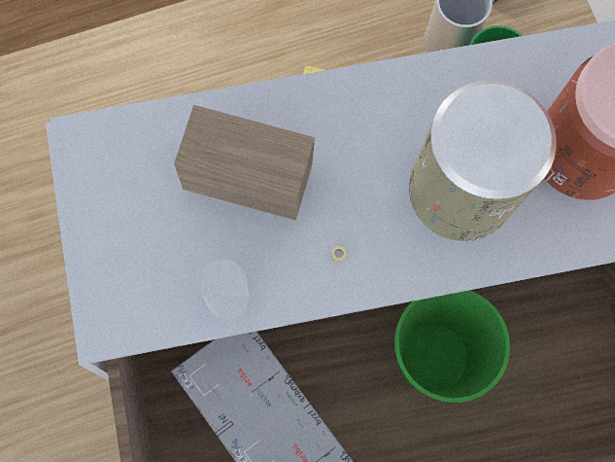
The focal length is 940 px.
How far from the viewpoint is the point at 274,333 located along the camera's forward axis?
30.25 inches

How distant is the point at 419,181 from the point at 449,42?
68.4 cm

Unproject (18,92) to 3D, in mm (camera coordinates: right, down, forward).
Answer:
(-391, -187, 1277)

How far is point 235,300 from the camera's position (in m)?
0.581

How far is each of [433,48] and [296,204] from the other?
2.412 feet

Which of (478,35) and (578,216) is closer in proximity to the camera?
(578,216)

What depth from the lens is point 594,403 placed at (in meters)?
0.761

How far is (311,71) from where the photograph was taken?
1.259 m

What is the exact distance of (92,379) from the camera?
118.4 cm

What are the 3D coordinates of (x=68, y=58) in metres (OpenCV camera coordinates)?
(-0.327, -0.236, 1.292)

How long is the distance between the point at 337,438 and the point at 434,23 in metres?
0.672

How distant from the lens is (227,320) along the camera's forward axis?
631 mm

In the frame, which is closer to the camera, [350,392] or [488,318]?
[488,318]

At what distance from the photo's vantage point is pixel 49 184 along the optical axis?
124.6cm

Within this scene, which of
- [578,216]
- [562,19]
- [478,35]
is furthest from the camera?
[562,19]

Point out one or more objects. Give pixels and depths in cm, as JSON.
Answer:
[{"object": "cup", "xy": [452, 346], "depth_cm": 76.5}, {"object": "can", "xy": [481, 159], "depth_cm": 54.7}, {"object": "block", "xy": [244, 161], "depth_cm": 60.0}]

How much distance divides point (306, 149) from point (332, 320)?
0.693 ft

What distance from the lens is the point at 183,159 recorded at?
1.967 feet
